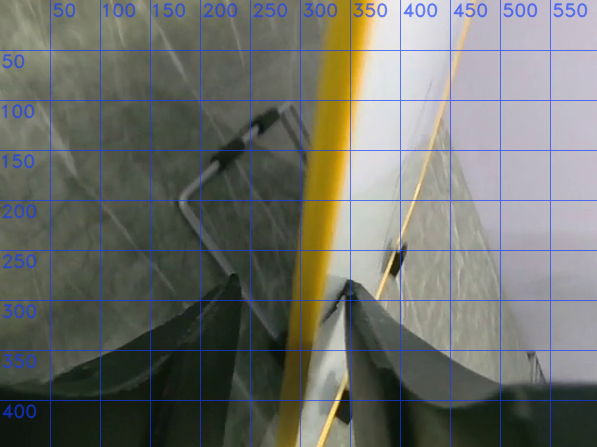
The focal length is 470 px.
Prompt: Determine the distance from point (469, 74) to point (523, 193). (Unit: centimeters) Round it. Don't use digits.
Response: twenty-two centimetres

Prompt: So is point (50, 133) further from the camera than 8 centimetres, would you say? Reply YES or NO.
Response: YES

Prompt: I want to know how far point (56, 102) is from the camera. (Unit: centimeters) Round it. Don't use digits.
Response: twenty-one centimetres

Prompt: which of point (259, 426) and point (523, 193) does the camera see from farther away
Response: point (523, 193)

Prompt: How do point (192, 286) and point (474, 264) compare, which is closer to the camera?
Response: point (192, 286)

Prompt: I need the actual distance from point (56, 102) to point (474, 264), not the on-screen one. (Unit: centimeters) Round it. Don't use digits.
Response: sixty-three centimetres

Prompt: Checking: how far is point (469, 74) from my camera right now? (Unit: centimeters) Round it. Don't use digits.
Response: seventy-seven centimetres

